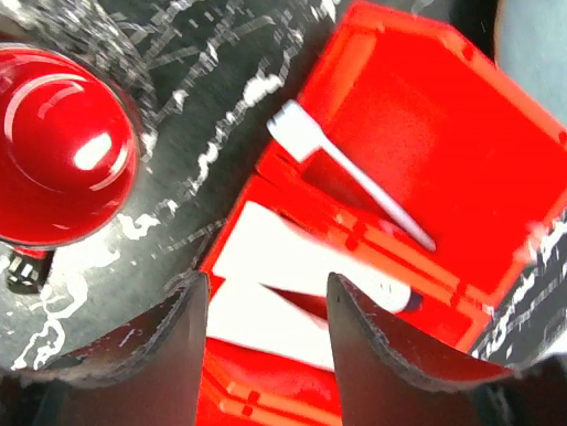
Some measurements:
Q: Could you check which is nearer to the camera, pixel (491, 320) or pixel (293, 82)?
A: pixel (293, 82)
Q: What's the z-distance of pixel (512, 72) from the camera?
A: 32.2 cm
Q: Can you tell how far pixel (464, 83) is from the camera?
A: 26.8 cm
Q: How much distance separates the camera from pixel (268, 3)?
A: 27.9 cm
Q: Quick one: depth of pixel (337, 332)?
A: 12.6 cm
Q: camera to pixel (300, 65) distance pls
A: 29.5 cm
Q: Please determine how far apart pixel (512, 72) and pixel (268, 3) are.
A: 18.5 cm
